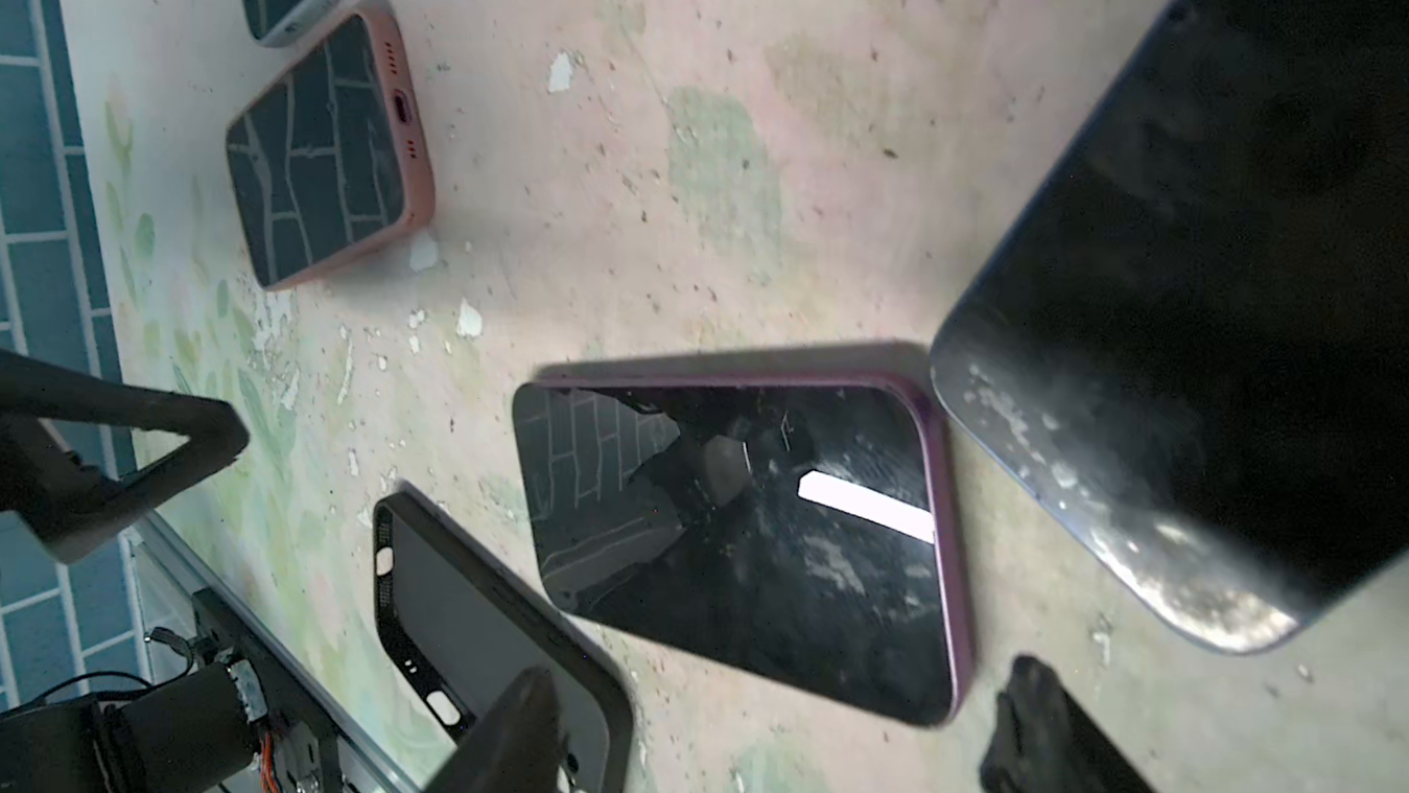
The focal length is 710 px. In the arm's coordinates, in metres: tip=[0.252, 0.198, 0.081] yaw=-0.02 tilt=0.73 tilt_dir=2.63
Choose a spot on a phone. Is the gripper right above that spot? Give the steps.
Phone: at (742, 516)
Spot straight below the gripper: (953, 520)
Gap right in the picture ~ -0.053 m
Gap up in the picture ~ -0.013 m
Picture right, in the arm's axes = (cos(yaw), sin(yaw)) = (cos(-0.02), sin(-0.02)) = (1.000, -0.020)
Picture up, in the arm's axes = (-sin(yaw), cos(yaw)) = (0.020, 1.000)
Move = gap right * picture right + gap up * picture up = -0.053 * (1.000, -0.020) + (-0.013) * (0.020, 1.000) = (-0.053, -0.012) m
Target = tip + move = (0.252, 0.198) + (-0.053, -0.012) = (0.199, 0.186) m
Length of the move = sqrt((-0.053)**2 + (-0.012)**2) = 0.054 m
Lined up (within 0.02 m)? 0.054 >= 0.02, so no
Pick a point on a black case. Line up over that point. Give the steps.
Black case: at (463, 629)
Spot straight below the gripper: (953, 520)
Gap right in the picture ~ -0.193 m
Gap up in the picture ~ -0.095 m
Picture right, in the arm's axes = (cos(yaw), sin(yaw)) = (cos(-0.02), sin(-0.02)) = (1.000, -0.020)
Picture up, in the arm's axes = (-sin(yaw), cos(yaw)) = (0.020, 1.000)
Move = gap right * picture right + gap up * picture up = -0.193 * (1.000, -0.020) + (-0.095) * (0.020, 1.000) = (-0.195, -0.091) m
Target = tip + move = (0.252, 0.198) + (-0.195, -0.091) = (0.057, 0.107) m
Length of the move = sqrt((-0.195)**2 + (-0.091)**2) = 0.215 m
Lined up already (within 0.02 m)? 0.215 >= 0.02, so no
